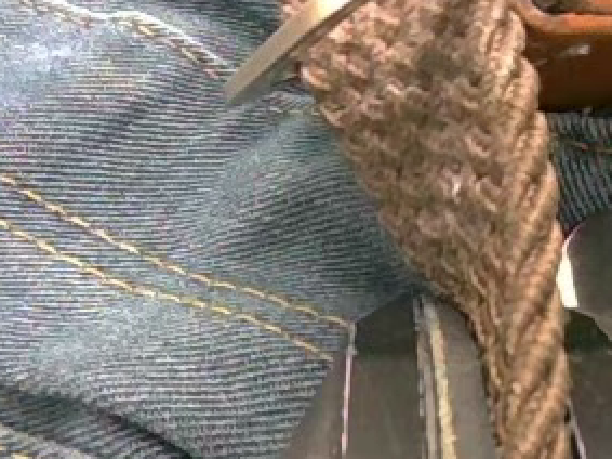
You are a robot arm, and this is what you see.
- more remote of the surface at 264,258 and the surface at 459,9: The surface at 264,258.
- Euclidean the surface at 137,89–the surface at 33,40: 2.3 centimeters.
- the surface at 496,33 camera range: 7.1 centimeters.
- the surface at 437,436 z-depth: 6.4 centimeters.
